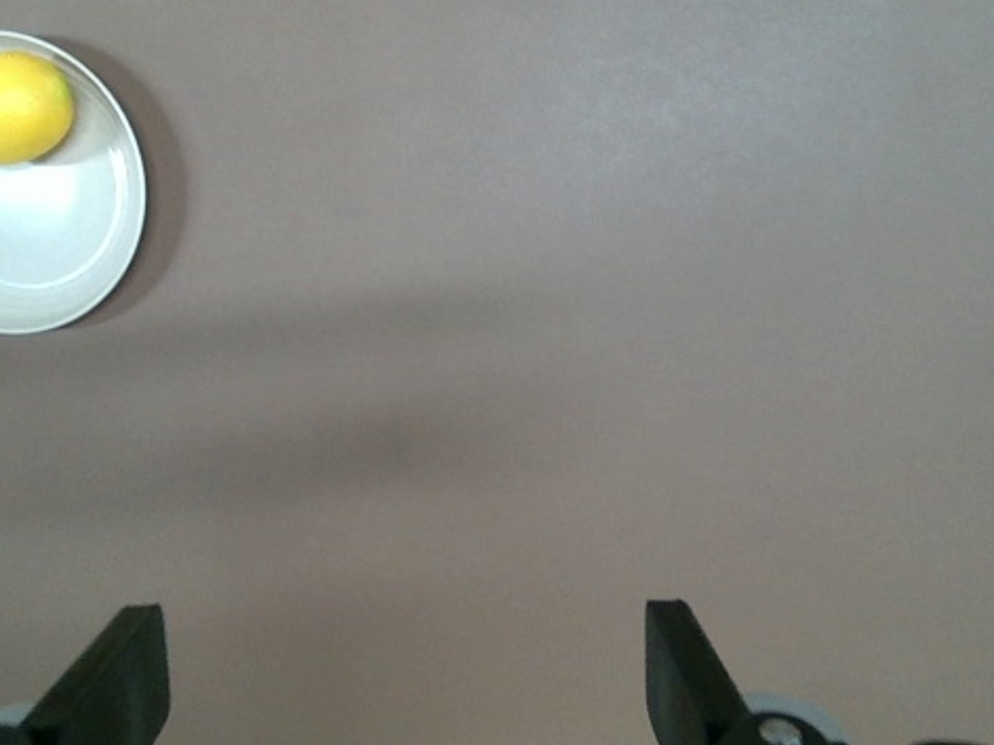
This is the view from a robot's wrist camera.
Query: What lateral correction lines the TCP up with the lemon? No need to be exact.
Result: Left by 25 cm.
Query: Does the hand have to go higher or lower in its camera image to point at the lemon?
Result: Up.
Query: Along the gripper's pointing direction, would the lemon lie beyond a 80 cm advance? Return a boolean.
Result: False
